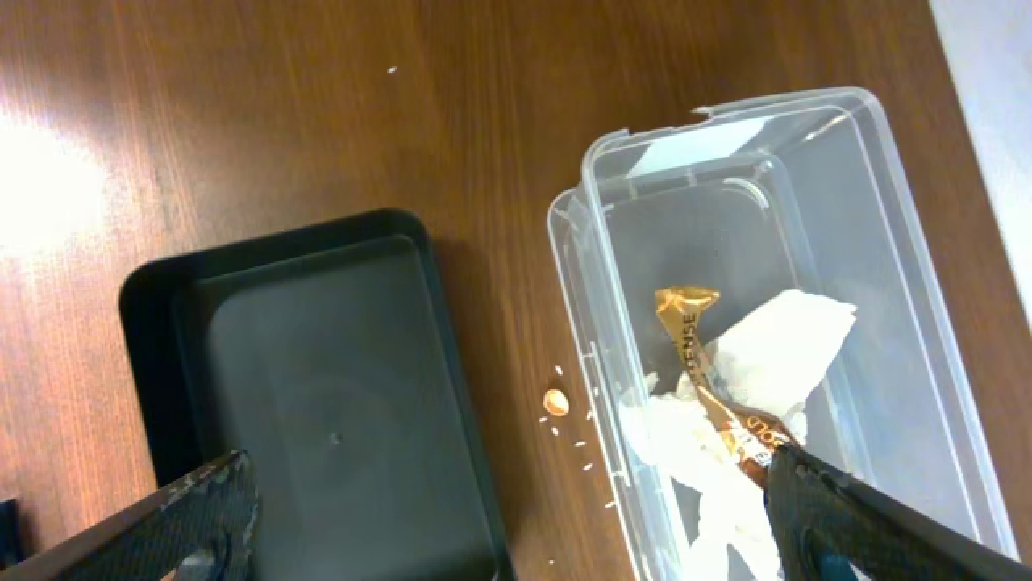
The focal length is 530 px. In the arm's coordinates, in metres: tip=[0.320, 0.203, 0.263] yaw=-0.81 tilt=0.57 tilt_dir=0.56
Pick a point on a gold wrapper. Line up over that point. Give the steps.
Gold wrapper: at (753, 433)
Where the gripper would land: (465, 382)
Gap right in the picture ≈ 0.183 m
Gap up in the picture ≈ -0.029 m
Picture right, in the arm's axes = (cos(yaw), sin(yaw)) = (cos(-0.81), sin(-0.81)) = (0.689, -0.724)
Picture up, in the arm's axes = (-sin(yaw), cos(yaw)) = (0.724, 0.689)
Move = gap right × picture right + gap up × picture up = 0.183 × (0.689, -0.724) + (-0.029) × (0.724, 0.689) = (0.105, -0.152) m
New position = tip + move = (0.320, 0.203) + (0.105, -0.152) = (0.425, 0.051) m
Distance to move = √(0.105² + (-0.152)²) = 0.185 m
Lined up already (within 0.02 m)? 0.185 ≥ 0.02, so no
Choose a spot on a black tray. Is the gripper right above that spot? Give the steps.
Black tray: at (292, 341)
Where the gripper would land: (465, 382)
Gap right in the picture ≈ -0.117 m
Gap up in the picture ≈ 0.027 m
Picture right, in the arm's axes = (cos(yaw), sin(yaw)) = (cos(-0.81), sin(-0.81)) = (0.689, -0.724)
Picture up, in the arm's axes = (-sin(yaw), cos(yaw)) = (0.724, 0.689)
Move = gap right × picture right + gap up × picture up = -0.117 × (0.689, -0.724) + 0.027 × (0.724, 0.689) = (-0.061, 0.103) m
New position = tip + move = (0.320, 0.203) + (-0.061, 0.103) = (0.259, 0.306) m
Distance to move = √((-0.061)² + 0.103²) = 0.120 m
Lined up (within 0.02 m)? 0.120 ≥ 0.02, so no
